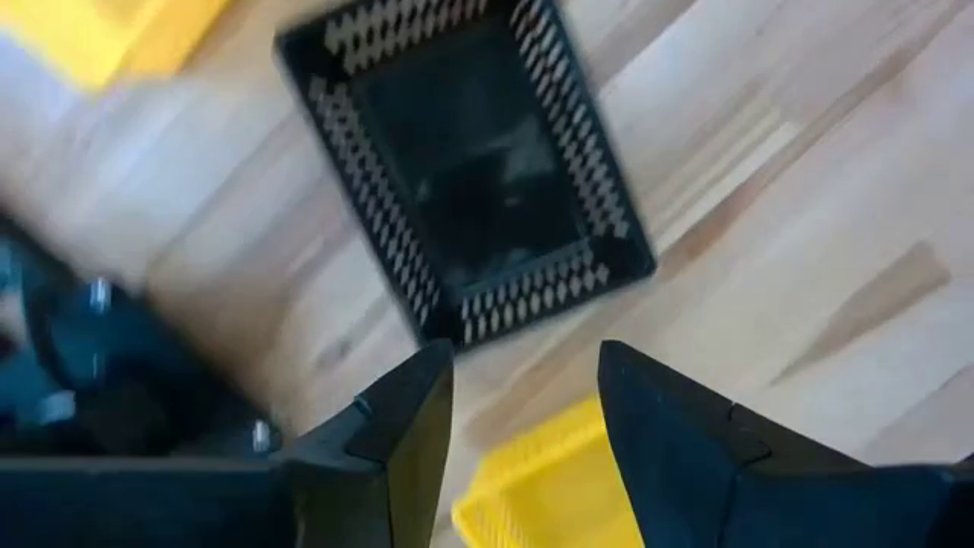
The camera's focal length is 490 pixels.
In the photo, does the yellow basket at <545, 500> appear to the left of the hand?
No
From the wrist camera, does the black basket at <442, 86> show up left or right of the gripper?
Left
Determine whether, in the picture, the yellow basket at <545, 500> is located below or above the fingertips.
Below
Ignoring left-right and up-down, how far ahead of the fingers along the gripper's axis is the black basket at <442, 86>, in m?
About 0.174m
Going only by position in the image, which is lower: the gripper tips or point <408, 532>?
Point <408, 532>
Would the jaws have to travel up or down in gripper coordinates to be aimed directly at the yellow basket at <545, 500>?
Down
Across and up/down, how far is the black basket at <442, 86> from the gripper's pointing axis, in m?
Left: 0.036m, up: 0.062m
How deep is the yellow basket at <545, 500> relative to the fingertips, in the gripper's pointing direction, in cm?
About 14.3cm
